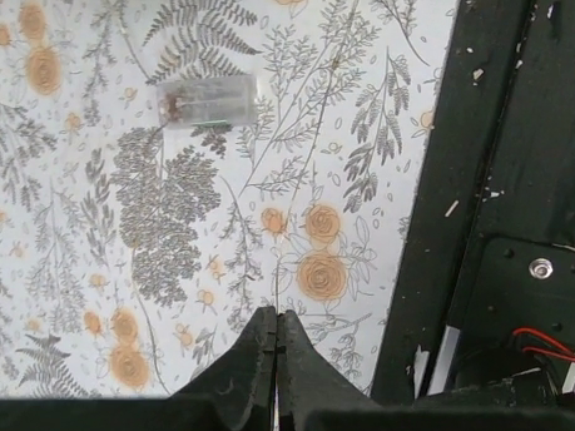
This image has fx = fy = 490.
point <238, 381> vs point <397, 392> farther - Point <397, 392>
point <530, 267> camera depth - 31.3 cm
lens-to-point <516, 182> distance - 31.4 cm
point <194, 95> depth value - 37.7 cm
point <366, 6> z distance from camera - 33.2 cm
